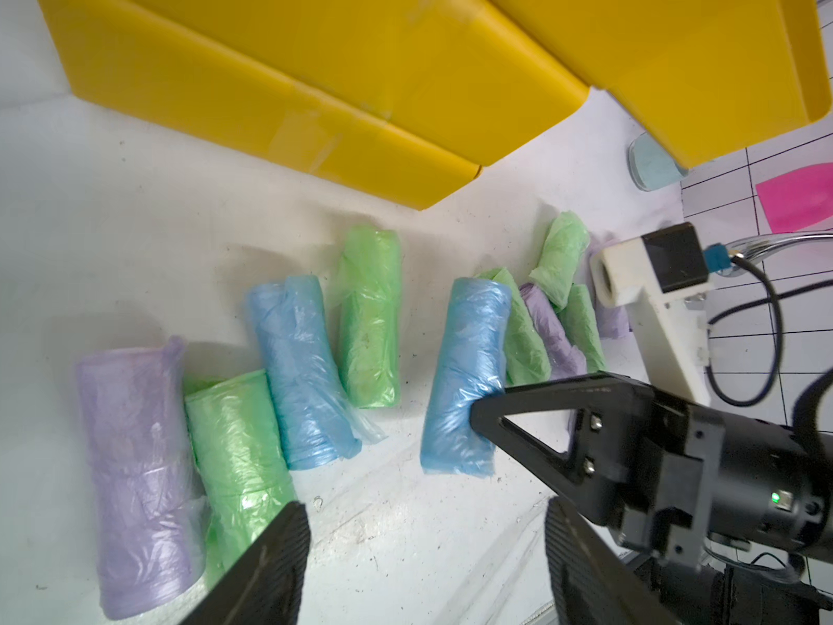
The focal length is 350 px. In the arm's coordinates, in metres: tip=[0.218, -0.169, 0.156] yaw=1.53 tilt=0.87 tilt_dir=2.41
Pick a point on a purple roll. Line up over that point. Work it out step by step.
Purple roll: at (135, 465)
Spot straight below the gripper: (286, 446)
Offset right in the image ≈ -0.063 m
Offset up in the image ≈ -0.001 m
Image right, in the arm's axes = (cos(yaw), sin(yaw)) = (cos(1.53), sin(1.53)) = (0.041, 0.999)
Image up, in the arm's axes = (-sin(yaw), cos(yaw)) = (-0.999, 0.041)
Move = offset right · image right + offset up · image up = -0.063 · (0.041, 0.999) + (-0.001) · (-0.999, 0.041) = (-0.002, -0.063) m
Goal = tip + move = (0.218, -0.169) + (-0.002, -0.063) = (0.216, -0.232) m
Distance to move = √((-0.002)² + (-0.063)²) = 0.063 m
Already lined up (within 0.02 m)? 0.063 ≥ 0.02, so no
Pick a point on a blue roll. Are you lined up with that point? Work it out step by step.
Blue roll: at (299, 374)
Spot straight below the gripper: (286, 446)
Offset right in the image ≈ 0.004 m
Offset up in the image ≈ 0.035 m
Image right, in the arm's axes = (cos(yaw), sin(yaw)) = (cos(1.53), sin(1.53)) = (0.041, 0.999)
Image up, in the arm's axes = (-sin(yaw), cos(yaw)) = (-0.999, 0.041)
Move = offset right · image right + offset up · image up = 0.004 · (0.041, 0.999) + 0.035 · (-0.999, 0.041) = (-0.035, 0.005) m
Goal = tip + move = (0.218, -0.169) + (-0.035, 0.005) = (0.183, -0.164) m
Distance to move = √((-0.035)² + 0.005²) = 0.035 m
Lined up (within 0.02 m)? 0.035 ≥ 0.02, so no
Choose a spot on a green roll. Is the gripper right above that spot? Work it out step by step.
Green roll: at (237, 449)
Spot straight below the gripper: (286, 446)
Offset right in the image ≈ -0.025 m
Offset up in the image ≈ 0.002 m
Image right, in the arm's axes = (cos(yaw), sin(yaw)) = (cos(1.53), sin(1.53)) = (0.041, 0.999)
Image up, in the arm's axes = (-sin(yaw), cos(yaw)) = (-0.999, 0.041)
Move = offset right · image right + offset up · image up = -0.025 · (0.041, 0.999) + 0.002 · (-0.999, 0.041) = (-0.003, -0.025) m
Goal = tip + move = (0.218, -0.169) + (-0.003, -0.025) = (0.215, -0.194) m
Distance to move = √((-0.003)² + (-0.025)²) = 0.025 m
Lined up (within 0.02 m)? 0.025 ≥ 0.02, so no
